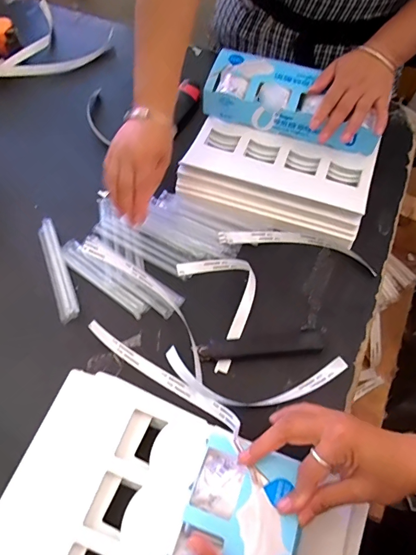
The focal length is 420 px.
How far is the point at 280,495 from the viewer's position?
361 mm

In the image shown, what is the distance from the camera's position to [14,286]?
0.563 metres

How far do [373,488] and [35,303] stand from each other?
434 mm

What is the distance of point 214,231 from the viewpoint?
0.584m

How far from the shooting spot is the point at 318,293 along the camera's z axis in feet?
1.844

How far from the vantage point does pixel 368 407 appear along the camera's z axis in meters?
0.612

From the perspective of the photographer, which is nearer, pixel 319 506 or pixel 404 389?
pixel 319 506

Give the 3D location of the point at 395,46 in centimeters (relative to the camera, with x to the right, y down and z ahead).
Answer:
(34.2, -42.1, 75.8)

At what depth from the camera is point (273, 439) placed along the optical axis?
36.8 cm

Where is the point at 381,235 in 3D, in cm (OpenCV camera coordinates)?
(25.4, -6.1, 61.0)

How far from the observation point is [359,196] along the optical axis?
1.988 feet

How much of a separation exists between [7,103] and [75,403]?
0.587 meters

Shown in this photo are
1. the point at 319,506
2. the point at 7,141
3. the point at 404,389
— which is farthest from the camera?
the point at 404,389

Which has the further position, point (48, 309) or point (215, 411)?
point (48, 309)

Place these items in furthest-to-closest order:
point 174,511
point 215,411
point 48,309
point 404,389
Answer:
point 404,389 > point 48,309 > point 215,411 > point 174,511

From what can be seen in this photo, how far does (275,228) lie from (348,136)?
167 mm

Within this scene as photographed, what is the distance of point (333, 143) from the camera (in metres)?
0.639

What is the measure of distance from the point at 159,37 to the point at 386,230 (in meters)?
0.409

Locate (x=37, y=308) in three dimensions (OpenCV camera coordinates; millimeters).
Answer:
(-219, 39, 535)

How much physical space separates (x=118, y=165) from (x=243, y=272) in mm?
213

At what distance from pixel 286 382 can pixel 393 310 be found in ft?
0.930

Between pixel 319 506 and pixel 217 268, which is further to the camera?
pixel 217 268

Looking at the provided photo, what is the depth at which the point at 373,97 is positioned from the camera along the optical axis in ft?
1.961
